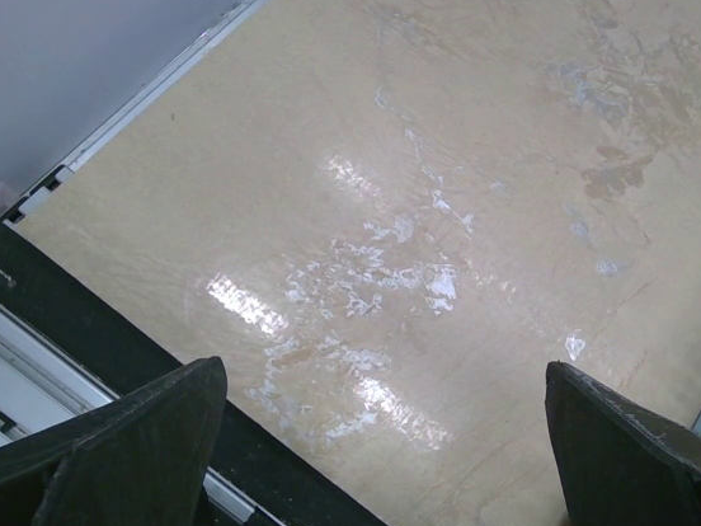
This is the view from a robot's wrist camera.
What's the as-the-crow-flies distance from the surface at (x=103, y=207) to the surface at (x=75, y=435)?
The distance separating the surface at (x=103, y=207) and the surface at (x=75, y=435) is roughly 301 mm.
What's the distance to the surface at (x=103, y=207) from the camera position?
In this image, the depth of the surface at (x=103, y=207) is roughly 368 mm.
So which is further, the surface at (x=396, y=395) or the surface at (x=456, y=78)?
Of the surface at (x=396, y=395) and the surface at (x=456, y=78), the one sitting further away is the surface at (x=456, y=78).
